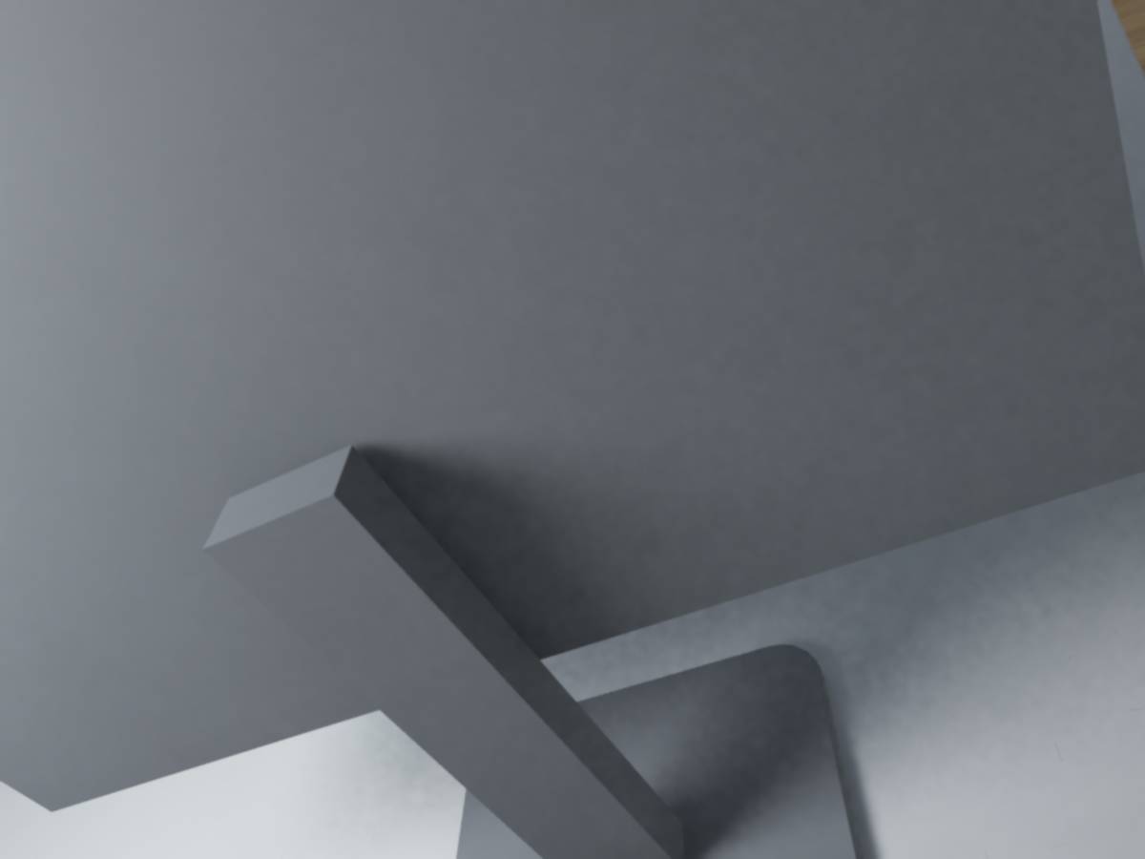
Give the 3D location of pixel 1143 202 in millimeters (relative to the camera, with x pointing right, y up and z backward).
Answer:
(398, 158, -621)

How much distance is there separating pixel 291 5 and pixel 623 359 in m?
0.131

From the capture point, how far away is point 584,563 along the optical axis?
332 mm

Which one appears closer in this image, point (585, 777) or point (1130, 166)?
point (585, 777)

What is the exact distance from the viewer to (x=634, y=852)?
1.350 feet

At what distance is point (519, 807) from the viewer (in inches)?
15.40

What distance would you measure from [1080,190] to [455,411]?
0.190 metres

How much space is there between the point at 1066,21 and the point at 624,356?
0.141 meters

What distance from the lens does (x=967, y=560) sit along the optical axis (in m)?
0.482

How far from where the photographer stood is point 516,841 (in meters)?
0.481

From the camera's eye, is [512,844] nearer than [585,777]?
No

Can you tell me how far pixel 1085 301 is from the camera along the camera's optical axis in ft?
0.842

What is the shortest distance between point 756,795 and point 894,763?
0.067 metres

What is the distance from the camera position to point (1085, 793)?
0.373 metres

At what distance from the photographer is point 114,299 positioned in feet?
0.884

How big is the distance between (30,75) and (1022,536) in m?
0.477

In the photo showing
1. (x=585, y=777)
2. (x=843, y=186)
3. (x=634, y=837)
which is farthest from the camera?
(x=634, y=837)

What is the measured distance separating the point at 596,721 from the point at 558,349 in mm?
308

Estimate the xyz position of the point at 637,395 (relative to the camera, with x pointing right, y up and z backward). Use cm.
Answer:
(2.1, 1.1, -28.4)

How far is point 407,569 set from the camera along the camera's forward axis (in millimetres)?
302

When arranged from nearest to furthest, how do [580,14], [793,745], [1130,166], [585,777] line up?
[580,14], [585,777], [793,745], [1130,166]

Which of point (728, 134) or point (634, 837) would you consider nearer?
point (728, 134)

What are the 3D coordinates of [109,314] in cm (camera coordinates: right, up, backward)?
(-14.2, 3.5, -27.3)
